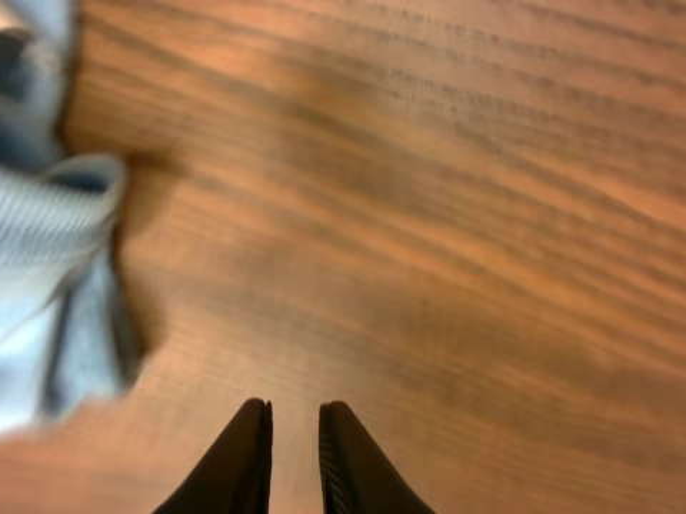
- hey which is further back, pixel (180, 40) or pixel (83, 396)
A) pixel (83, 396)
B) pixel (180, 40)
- A
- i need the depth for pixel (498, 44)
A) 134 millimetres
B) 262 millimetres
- A
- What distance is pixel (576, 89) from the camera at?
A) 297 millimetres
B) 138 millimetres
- B
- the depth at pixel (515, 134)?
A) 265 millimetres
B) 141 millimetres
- B
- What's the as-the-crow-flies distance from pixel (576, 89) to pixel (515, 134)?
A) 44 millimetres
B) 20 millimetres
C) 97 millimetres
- B
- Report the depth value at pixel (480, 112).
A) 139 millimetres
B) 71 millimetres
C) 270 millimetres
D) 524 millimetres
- A
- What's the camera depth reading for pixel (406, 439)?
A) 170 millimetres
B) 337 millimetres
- A
